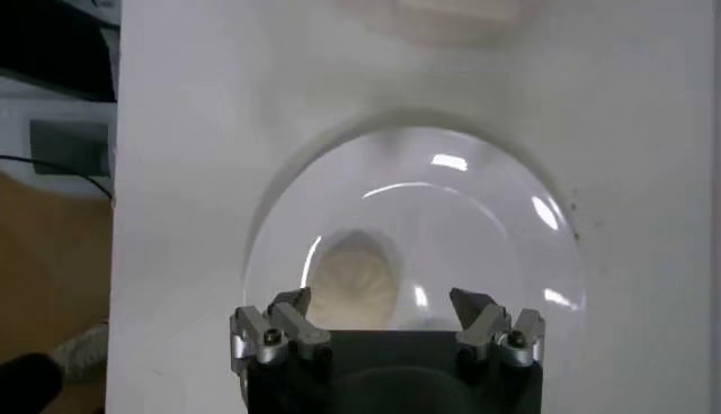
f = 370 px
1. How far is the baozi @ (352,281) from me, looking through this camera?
13.7 inches
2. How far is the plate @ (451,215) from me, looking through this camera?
14.1 inches
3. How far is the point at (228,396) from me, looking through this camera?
13.5 inches
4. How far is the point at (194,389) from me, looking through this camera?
13.4 inches
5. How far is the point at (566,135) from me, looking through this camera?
14.6 inches
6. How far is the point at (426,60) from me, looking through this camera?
14.2 inches
